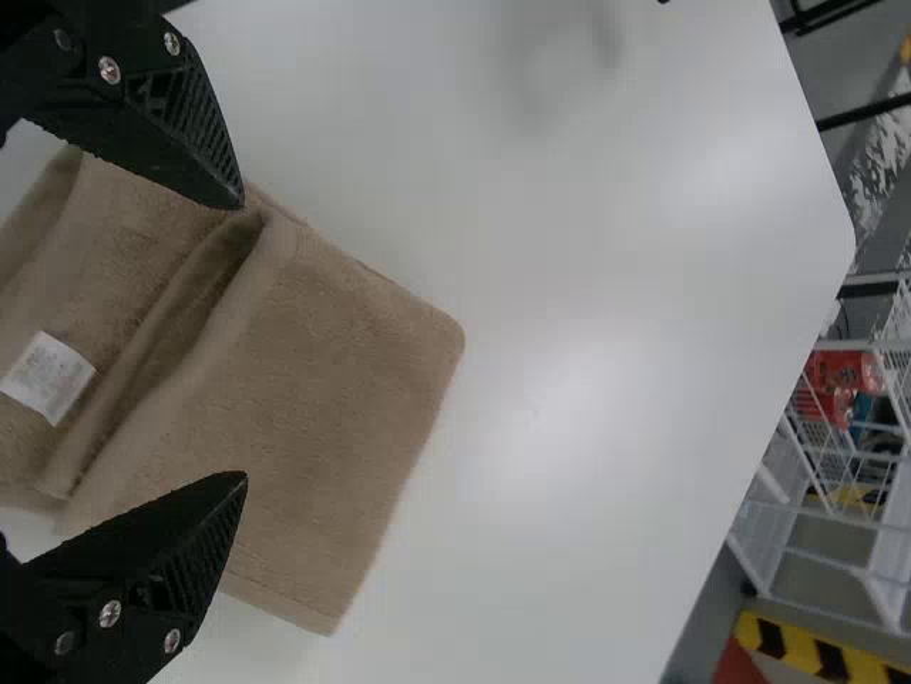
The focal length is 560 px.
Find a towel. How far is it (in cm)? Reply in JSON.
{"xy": [336, 413], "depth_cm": 28.4}
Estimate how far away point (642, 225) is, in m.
0.505
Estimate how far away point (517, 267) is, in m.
0.419
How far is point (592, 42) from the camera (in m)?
0.477
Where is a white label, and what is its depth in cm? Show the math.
Position in the image: (50, 376)
Opposite edges: (25, 407), (69, 347)
Span in pixels = sqrt((69 - 25)**2 + (407 - 347)**2) = 74 px
Physical span ~ 2.9 cm
Depth = focal length * physical span / span in pixels = 560 * 2.9 / 74 = 21.9 cm
